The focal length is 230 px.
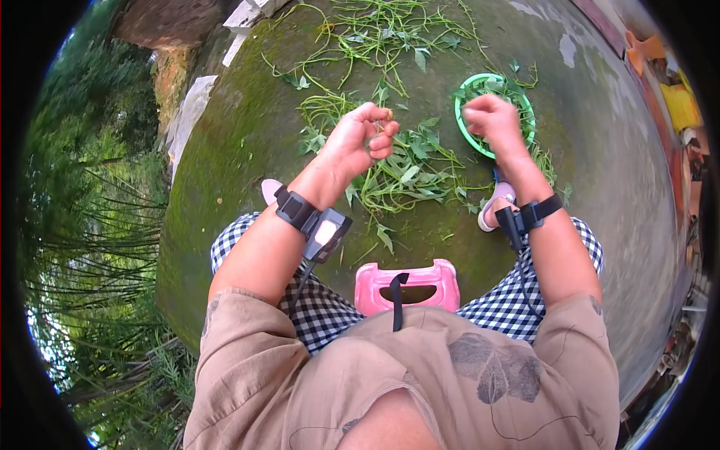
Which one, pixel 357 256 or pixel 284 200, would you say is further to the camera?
pixel 357 256

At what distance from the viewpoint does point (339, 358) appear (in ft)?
0.749

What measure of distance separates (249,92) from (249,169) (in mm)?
328

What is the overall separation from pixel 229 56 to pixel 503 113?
1373 millimetres

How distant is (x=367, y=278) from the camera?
0.742 metres

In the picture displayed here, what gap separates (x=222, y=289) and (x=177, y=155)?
2.135 m

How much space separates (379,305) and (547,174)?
730mm

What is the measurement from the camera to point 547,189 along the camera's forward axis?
24.5cm

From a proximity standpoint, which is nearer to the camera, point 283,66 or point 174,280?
point 283,66

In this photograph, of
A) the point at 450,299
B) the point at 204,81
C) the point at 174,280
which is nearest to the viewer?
the point at 450,299

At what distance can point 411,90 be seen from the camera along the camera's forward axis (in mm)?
677

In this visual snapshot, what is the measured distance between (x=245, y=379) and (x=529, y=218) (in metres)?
0.380

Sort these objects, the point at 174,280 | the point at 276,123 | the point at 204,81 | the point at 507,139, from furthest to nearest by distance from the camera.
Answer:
the point at 204,81, the point at 174,280, the point at 276,123, the point at 507,139

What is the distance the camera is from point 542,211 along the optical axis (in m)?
0.249

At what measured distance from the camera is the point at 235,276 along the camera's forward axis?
0.795ft

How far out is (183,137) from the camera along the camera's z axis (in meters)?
1.452

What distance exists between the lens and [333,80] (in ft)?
2.284

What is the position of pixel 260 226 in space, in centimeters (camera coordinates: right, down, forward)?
(-13.3, 0.0, 26.2)

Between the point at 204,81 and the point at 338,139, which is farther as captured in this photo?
the point at 204,81

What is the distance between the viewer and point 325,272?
85.1 centimetres

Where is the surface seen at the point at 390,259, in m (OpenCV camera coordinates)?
(0.076, 0.114, 0.804)

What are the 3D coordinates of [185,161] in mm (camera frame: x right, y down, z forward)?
(-906, -323, 846)

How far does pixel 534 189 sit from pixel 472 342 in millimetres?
214
